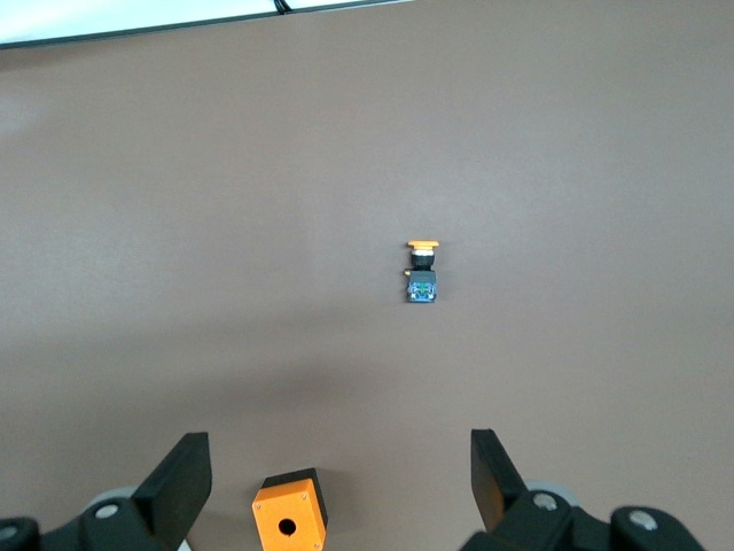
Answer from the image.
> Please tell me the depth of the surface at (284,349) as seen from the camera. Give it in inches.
It's about 23.2 inches away.
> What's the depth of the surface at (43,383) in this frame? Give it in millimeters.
It's 601 millimeters away.
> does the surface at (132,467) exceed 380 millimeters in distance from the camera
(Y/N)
Y
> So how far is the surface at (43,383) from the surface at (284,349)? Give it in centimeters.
It's about 33.8 centimeters.
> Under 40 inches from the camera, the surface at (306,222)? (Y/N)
Y
